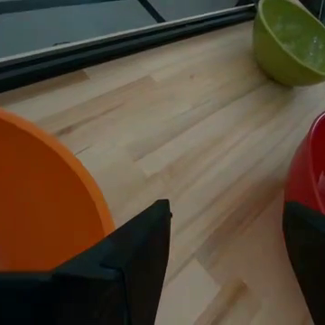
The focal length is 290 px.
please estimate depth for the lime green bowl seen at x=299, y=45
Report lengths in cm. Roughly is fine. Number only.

52

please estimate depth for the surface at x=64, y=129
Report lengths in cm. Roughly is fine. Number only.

32

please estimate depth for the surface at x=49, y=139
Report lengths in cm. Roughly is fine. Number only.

21

